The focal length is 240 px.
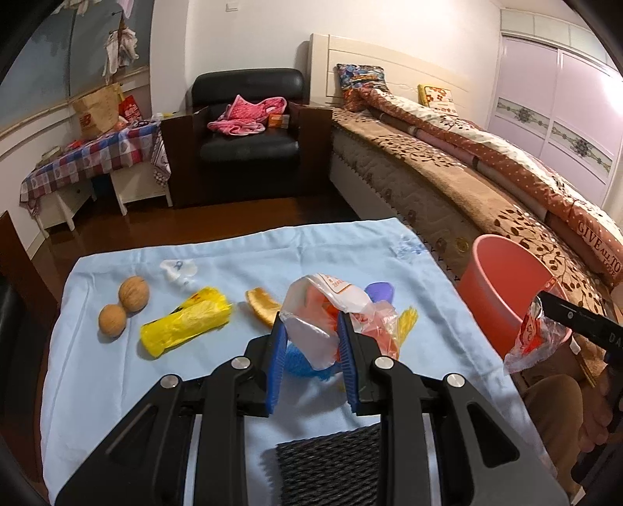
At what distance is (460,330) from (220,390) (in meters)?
0.25

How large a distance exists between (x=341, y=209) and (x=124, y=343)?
124.9 cm

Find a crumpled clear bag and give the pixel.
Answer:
[323, 299]

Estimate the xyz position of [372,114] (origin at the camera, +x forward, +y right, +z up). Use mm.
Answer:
(1263, 370, 883)

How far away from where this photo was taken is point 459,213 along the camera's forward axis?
0.52m

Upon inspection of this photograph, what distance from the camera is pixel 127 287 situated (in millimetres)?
195

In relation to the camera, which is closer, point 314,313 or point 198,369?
point 314,313

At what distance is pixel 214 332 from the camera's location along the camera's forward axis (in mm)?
206

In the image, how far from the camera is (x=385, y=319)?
0.434 feet

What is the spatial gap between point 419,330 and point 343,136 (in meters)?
1.10

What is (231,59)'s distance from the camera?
1.22 meters

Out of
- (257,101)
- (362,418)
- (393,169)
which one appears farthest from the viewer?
(257,101)

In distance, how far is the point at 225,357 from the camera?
0.19m

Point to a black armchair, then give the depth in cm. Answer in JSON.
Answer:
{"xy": [249, 136], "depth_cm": 115.1}

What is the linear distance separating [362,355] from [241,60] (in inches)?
76.54

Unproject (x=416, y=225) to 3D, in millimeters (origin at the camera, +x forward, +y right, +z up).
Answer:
(701, 328, 97)

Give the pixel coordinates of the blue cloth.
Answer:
(117, 381)

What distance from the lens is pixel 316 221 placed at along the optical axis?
122.2cm

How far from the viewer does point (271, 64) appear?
1.33m

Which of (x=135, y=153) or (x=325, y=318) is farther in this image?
(x=135, y=153)
